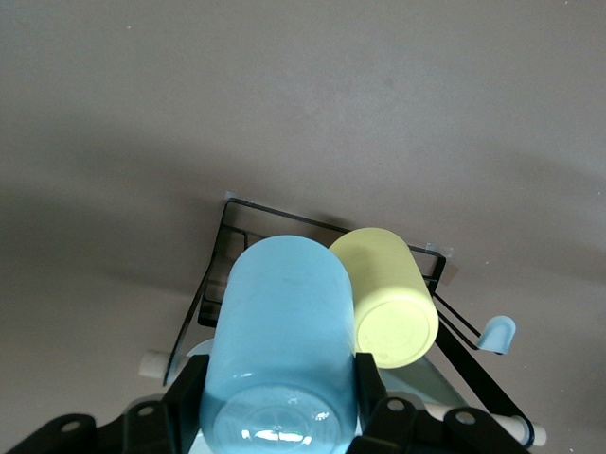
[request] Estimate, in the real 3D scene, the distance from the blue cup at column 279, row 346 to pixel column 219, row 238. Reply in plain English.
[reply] From the blue cup at column 279, row 346 to pixel column 219, row 238 it is 237mm.
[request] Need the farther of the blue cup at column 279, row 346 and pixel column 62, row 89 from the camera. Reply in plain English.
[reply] For the blue cup at column 279, row 346 versus pixel column 62, row 89, the deeper object is pixel column 62, row 89.
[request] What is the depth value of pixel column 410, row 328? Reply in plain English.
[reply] In this image, the depth of pixel column 410, row 328 is roughly 225mm.
